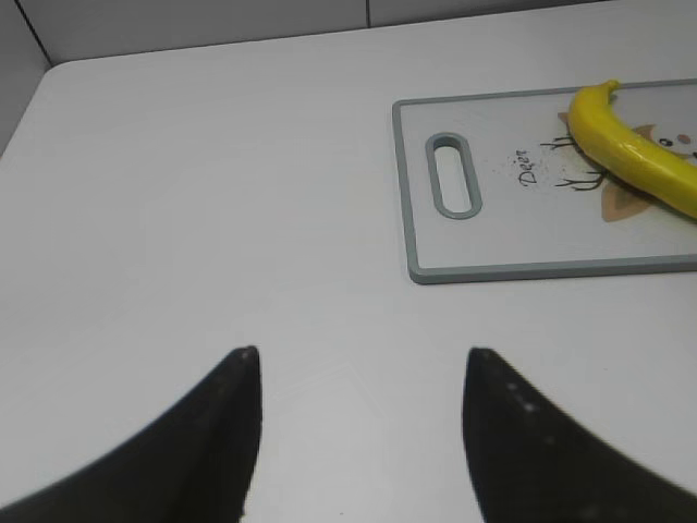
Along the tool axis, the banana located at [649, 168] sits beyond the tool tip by 32.3cm.
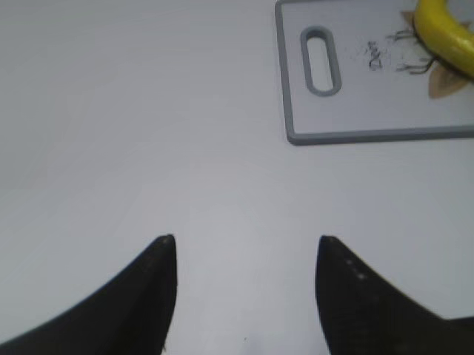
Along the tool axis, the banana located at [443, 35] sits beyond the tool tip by 33.0cm.
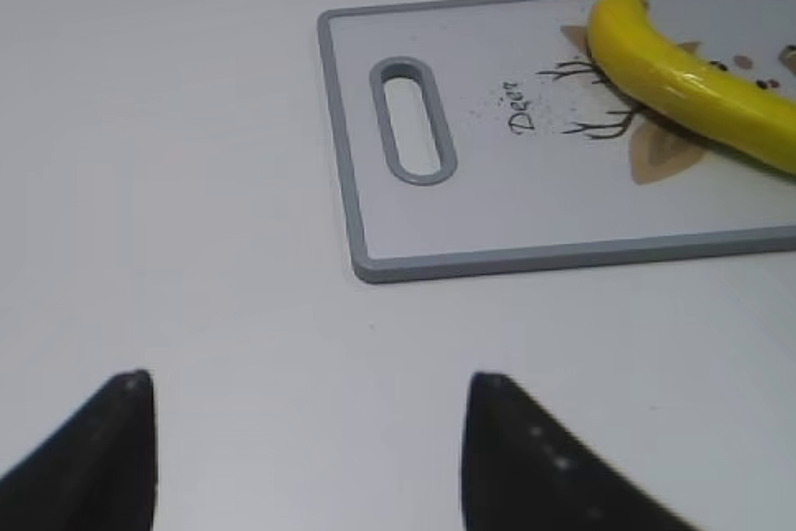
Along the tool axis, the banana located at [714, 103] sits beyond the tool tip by 33.4cm.
